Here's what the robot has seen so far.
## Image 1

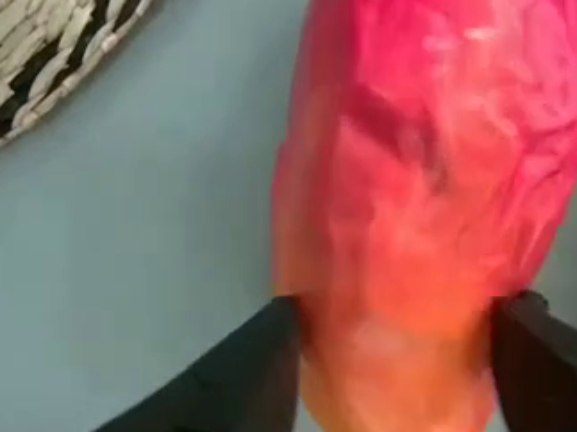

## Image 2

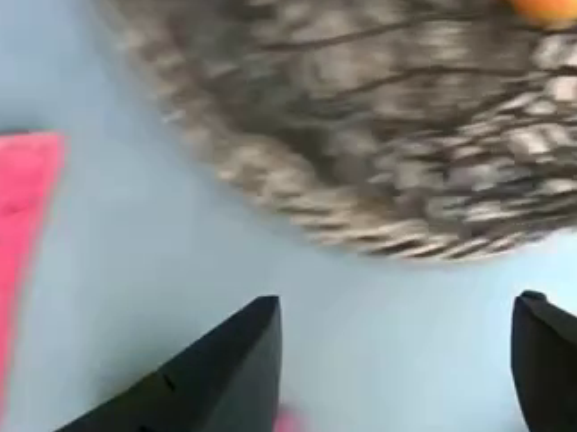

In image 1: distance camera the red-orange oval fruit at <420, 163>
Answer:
The camera is 8.9 cm from the red-orange oval fruit at <420, 163>.
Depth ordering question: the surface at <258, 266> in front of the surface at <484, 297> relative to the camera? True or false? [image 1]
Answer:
false
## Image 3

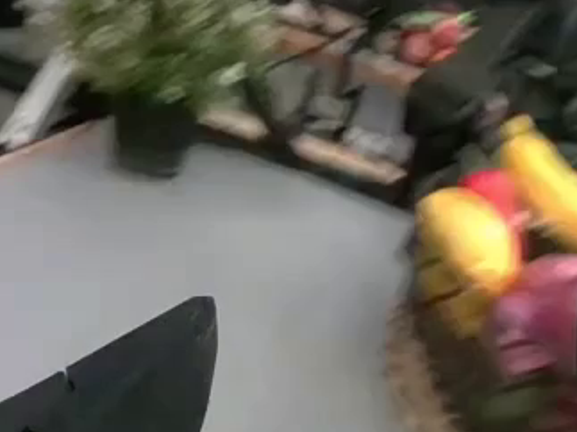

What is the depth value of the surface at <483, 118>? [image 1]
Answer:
Roughly 8.8 cm from the viewpoint.
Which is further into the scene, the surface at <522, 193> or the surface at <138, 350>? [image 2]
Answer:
The surface at <522, 193> is further.
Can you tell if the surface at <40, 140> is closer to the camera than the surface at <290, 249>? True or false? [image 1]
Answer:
false
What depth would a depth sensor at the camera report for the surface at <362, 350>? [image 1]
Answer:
Approximately 9.7 cm.
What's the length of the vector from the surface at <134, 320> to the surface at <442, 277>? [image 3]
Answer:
~18.6 cm
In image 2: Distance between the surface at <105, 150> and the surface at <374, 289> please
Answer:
Roughly 14.8 cm in a straight line.
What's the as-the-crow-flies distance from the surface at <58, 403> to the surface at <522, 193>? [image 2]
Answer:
Around 26.1 cm, point to point.
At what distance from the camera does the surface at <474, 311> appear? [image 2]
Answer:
Approximately 31.9 cm.
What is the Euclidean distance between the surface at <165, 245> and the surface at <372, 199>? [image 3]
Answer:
Approximately 25.8 cm.
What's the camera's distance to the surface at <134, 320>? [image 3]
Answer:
The surface at <134, 320> sits about 36.2 cm away.
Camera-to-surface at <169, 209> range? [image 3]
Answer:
Approximately 50.2 cm.
